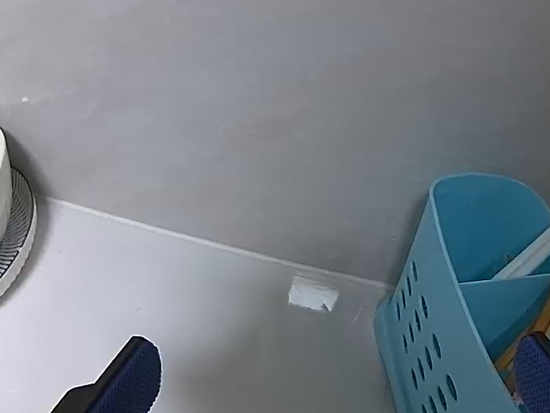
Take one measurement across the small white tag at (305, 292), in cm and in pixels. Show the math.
True size: about 3.9 cm
Edge pixels: (289, 288), (336, 302)
Size in pixels = sqrt((336 - 289)^2 + (302 - 288)^2) = 49 px
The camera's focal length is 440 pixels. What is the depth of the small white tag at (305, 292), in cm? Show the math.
Depth = focal length * true size / size in pixels = 440 * 3.9 / 49 = 35.0 cm
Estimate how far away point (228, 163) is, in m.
0.29
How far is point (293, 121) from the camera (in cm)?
25.3
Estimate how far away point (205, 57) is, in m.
0.23
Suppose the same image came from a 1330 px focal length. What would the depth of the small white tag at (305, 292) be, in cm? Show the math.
Depth = focal length * true size / size in pixels = 1330 * 3.9 / 49 = 105.9 cm
